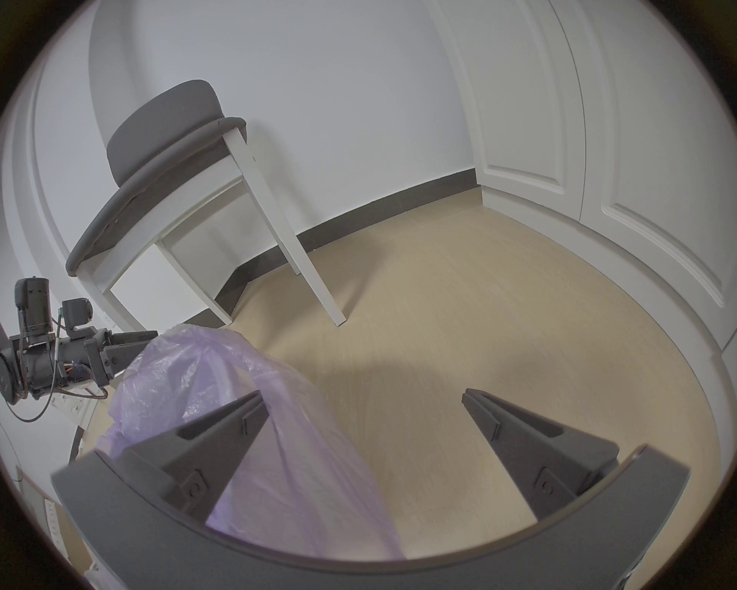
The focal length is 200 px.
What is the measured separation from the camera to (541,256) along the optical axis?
0.375 metres

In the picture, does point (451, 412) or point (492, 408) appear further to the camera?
point (451, 412)

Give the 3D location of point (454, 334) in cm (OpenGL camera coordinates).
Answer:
(15.2, -7.0, -32.9)

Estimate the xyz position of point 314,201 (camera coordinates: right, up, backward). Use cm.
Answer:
(-21.4, 37.4, -73.9)

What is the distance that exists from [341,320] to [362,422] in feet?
0.740

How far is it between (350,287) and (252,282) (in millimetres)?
583

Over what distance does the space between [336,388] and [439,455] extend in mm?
200

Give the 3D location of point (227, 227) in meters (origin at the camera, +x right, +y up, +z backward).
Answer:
(-0.595, 0.285, -0.712)

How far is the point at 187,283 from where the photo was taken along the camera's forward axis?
509 mm

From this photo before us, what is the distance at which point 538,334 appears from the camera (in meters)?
0.262

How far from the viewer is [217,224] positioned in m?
0.694

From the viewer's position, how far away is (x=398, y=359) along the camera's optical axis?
1.094 ft

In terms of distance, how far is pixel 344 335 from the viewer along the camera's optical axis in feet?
1.378

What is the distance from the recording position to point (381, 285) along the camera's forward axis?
1.649 feet

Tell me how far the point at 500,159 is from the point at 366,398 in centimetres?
67.7

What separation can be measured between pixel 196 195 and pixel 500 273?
57.6cm

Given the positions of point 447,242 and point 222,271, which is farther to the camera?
point 222,271

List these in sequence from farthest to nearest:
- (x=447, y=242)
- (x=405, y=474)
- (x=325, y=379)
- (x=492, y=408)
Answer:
(x=447, y=242), (x=325, y=379), (x=405, y=474), (x=492, y=408)

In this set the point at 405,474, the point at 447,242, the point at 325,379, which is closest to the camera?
the point at 405,474

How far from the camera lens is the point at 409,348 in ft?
1.120

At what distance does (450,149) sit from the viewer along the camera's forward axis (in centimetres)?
68.5

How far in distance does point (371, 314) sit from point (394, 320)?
0.189 ft

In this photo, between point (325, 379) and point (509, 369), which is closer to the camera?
point (509, 369)
